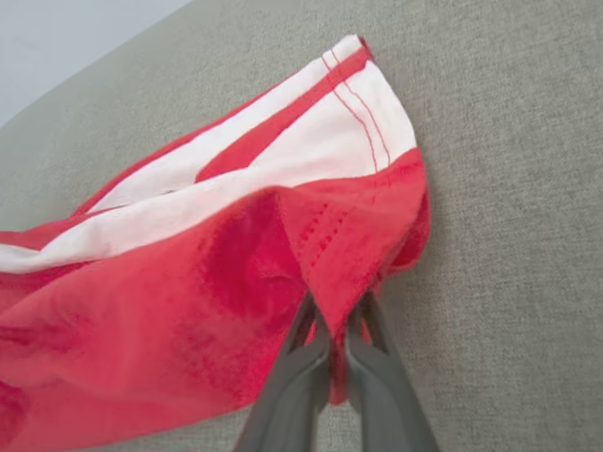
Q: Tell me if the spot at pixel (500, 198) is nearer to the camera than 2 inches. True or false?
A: false
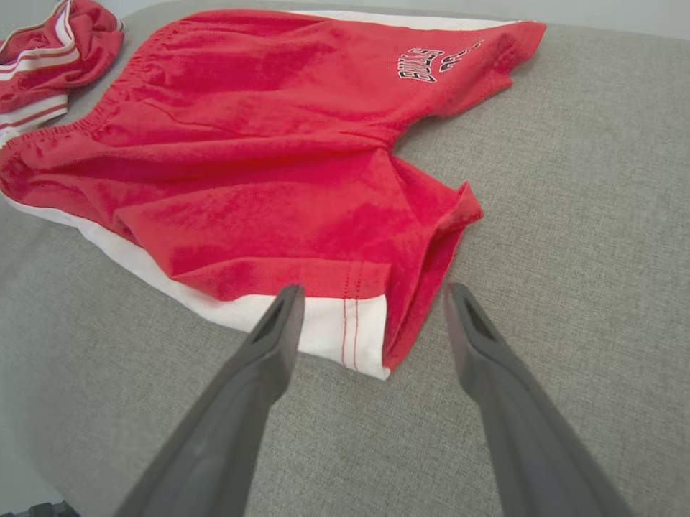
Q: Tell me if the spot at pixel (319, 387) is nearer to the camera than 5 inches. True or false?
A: false
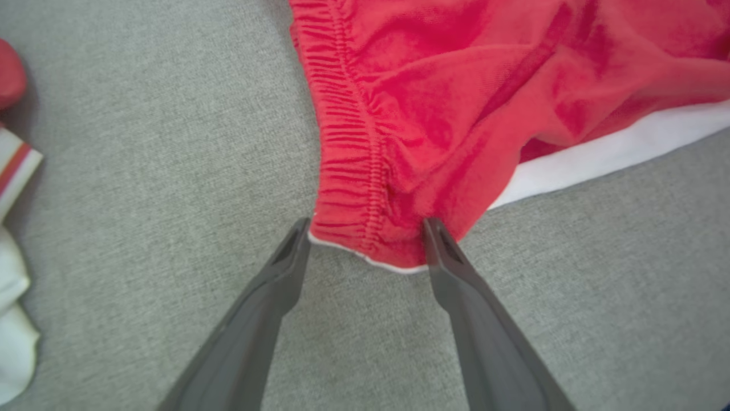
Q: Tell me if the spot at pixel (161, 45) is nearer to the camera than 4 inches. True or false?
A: false
